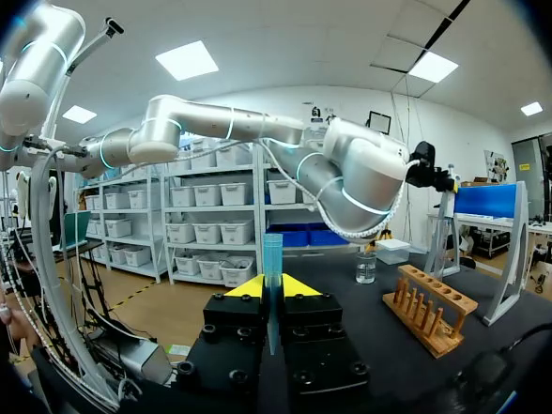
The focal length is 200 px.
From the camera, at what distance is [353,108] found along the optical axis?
7.826ft

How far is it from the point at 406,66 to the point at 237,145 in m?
2.384

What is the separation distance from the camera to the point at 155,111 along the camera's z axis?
405mm

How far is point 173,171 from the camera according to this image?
2.087 metres

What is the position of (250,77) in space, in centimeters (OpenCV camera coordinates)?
(-33.8, -170.9, 219.7)

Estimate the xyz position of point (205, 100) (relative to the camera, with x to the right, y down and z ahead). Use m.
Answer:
(-1.075, -1.608, 2.560)

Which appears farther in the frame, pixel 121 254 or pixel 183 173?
pixel 121 254

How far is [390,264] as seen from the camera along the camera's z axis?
2.035 ft

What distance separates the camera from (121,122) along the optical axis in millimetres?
2703

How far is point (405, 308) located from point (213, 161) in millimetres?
2141

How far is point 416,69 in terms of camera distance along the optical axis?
1590mm

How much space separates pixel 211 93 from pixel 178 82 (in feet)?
1.848

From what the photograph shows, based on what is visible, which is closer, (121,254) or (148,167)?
(148,167)

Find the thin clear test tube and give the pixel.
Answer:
(272, 257)

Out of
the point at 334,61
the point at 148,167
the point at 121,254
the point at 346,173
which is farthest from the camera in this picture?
the point at 121,254

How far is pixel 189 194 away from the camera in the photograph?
2.117m

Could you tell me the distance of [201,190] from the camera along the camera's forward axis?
82.44 inches

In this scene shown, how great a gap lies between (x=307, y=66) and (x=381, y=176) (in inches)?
93.56
